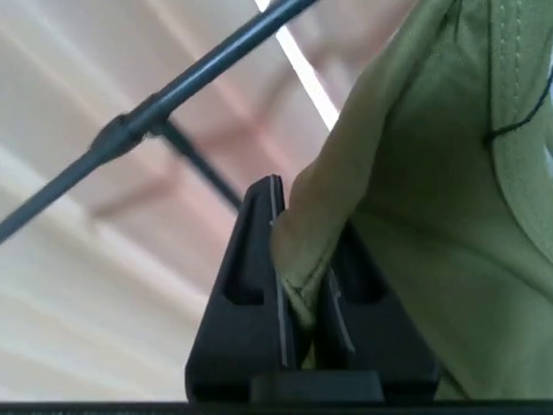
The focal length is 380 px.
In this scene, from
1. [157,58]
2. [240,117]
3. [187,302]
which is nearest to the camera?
[157,58]

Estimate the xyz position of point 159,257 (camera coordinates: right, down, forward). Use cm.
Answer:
(-21.2, 9.0, 68.1)

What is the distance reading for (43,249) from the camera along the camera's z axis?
652 millimetres

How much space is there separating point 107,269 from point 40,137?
0.301 m

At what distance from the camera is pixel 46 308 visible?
0.715m

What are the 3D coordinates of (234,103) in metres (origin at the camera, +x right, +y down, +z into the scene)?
(-0.068, -0.169, 0.612)

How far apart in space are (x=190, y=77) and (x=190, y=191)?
367 mm

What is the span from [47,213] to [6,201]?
2.59 inches

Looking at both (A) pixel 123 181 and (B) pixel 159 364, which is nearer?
(A) pixel 123 181

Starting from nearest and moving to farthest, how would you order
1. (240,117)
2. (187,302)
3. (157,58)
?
(157,58), (240,117), (187,302)

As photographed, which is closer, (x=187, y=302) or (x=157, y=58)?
(x=157, y=58)

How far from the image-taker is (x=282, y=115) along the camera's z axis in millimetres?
604

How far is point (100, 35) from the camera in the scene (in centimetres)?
46.3

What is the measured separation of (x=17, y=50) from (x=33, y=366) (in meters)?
0.665

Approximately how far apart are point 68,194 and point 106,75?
19.8 centimetres

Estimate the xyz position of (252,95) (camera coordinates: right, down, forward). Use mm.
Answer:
(-37, -174, 587)

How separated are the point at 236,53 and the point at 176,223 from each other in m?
0.414

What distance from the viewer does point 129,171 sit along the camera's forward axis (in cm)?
61.3

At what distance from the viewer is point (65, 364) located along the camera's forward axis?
0.823 metres

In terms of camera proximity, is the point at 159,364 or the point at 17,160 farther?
the point at 159,364

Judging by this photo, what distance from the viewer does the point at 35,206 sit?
410mm

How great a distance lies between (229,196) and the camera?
0.444 metres

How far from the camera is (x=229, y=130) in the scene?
0.622 m
